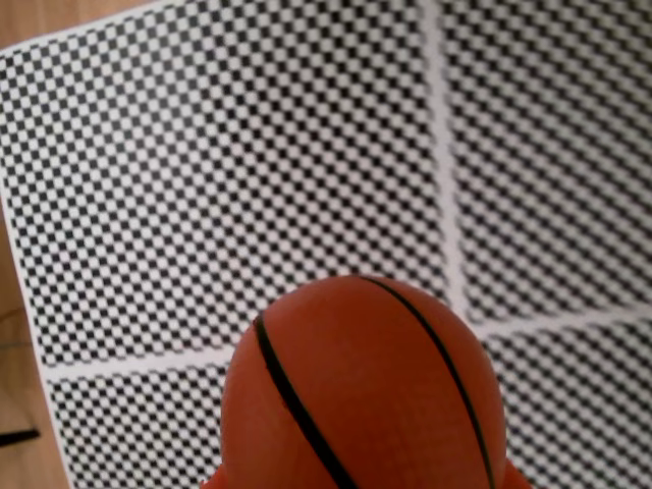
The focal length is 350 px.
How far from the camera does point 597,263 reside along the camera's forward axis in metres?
0.198

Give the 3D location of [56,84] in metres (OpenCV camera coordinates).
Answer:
(-0.156, -0.097, 0.205)

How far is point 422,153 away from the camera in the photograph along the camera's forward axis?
0.196 meters

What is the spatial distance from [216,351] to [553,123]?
234 millimetres

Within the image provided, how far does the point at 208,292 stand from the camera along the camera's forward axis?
219mm

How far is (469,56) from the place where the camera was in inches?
7.32

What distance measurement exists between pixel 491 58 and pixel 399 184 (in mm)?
79

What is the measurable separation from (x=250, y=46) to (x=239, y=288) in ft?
0.452

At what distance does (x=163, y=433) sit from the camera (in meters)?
0.238

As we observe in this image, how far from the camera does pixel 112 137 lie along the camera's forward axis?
0.207m

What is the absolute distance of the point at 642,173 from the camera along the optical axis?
188 mm

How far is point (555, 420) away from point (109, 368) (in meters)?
0.284

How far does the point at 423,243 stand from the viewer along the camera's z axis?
203 millimetres

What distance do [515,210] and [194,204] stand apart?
183 mm

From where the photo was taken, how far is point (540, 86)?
18.5 centimetres

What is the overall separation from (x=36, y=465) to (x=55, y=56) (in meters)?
1.361

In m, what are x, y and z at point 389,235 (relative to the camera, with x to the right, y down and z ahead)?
(0.038, -0.008, 0.204)

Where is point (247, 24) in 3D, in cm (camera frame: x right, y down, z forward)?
(-4.2, -12.2, 19.3)
